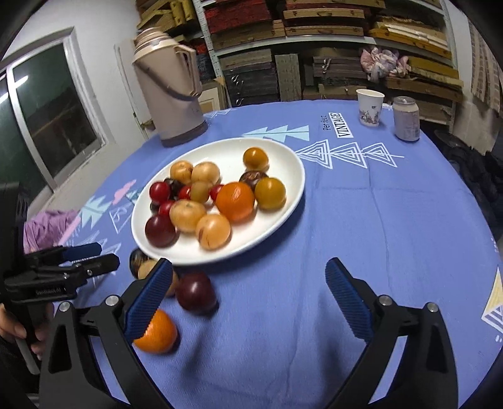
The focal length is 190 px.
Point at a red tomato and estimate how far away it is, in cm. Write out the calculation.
Location: (159, 192)
Opposite edges: (159, 181), (159, 204)
Apparent span = 204 - 181 = 23 px
True span ≈ 3.1 cm
Depth = focal length × true span / apparent span = 190 × 3.1 / 23 = 25.6 cm
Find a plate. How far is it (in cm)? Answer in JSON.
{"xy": [285, 165], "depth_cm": 27.7}
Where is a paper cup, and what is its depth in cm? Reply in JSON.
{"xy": [371, 100], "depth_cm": 32.1}
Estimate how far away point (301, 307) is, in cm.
15.1
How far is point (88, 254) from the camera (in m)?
0.19
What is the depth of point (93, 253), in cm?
19.3
